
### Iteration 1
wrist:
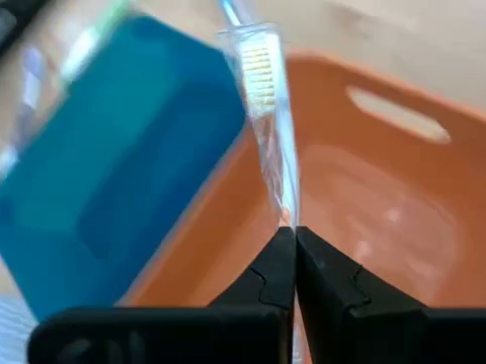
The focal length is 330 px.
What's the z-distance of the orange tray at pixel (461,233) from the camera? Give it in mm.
162 millimeters

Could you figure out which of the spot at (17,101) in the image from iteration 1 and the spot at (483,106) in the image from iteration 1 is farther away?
the spot at (17,101) in the image from iteration 1

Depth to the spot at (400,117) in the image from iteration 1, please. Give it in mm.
143 millimeters


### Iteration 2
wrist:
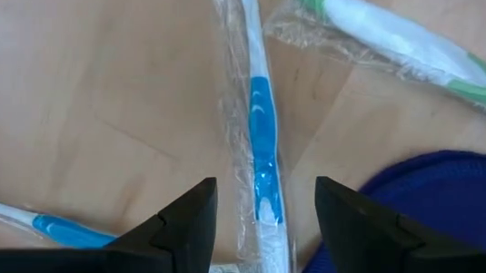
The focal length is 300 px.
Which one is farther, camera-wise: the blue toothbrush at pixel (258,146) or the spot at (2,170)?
the spot at (2,170)

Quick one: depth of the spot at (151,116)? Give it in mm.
135 millimeters

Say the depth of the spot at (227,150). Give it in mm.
132 millimeters

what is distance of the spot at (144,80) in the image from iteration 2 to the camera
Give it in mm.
131 millimeters


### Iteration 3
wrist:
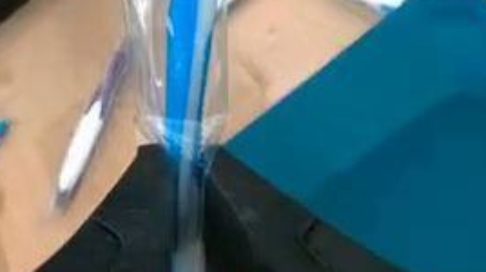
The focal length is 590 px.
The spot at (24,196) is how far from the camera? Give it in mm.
366 millimeters


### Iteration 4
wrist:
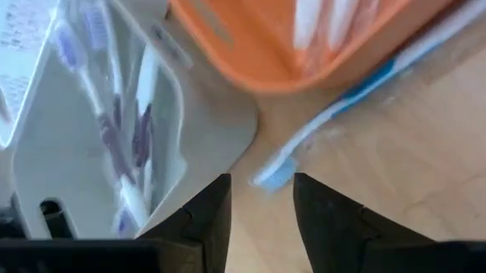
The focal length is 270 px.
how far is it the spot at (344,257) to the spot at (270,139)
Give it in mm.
134 millimeters


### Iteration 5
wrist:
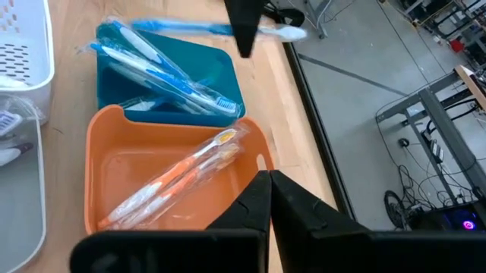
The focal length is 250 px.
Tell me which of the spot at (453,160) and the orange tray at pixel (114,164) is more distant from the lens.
the spot at (453,160)

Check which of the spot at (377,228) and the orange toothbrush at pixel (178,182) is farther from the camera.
the spot at (377,228)

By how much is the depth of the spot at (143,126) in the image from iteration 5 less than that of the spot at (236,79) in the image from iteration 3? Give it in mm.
62 millimeters

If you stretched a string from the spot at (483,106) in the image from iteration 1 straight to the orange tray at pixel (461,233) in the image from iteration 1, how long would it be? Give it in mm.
83 millimeters

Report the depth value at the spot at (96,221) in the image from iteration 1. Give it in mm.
279 millimeters

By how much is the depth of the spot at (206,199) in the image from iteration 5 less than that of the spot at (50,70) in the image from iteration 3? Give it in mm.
79 millimeters

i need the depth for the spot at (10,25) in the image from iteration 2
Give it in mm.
136 millimeters

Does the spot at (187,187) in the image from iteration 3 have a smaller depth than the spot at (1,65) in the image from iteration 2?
yes

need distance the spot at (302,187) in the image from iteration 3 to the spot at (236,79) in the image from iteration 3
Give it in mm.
82 millimeters

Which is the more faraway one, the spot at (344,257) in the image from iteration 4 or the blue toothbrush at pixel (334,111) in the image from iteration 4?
the blue toothbrush at pixel (334,111) in the image from iteration 4

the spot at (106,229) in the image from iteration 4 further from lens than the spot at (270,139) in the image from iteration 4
yes

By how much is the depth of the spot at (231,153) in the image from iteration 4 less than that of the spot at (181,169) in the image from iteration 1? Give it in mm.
68 millimeters

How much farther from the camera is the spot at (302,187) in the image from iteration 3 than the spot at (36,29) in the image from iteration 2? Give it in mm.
160 millimeters

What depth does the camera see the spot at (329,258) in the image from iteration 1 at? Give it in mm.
78 millimeters

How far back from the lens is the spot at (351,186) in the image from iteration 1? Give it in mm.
197 millimeters

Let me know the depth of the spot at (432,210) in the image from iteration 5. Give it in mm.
1906 millimeters

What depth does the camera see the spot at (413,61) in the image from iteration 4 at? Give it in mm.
148 millimeters

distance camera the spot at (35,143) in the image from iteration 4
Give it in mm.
236 millimeters

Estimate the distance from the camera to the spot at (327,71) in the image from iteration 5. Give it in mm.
2535 millimeters

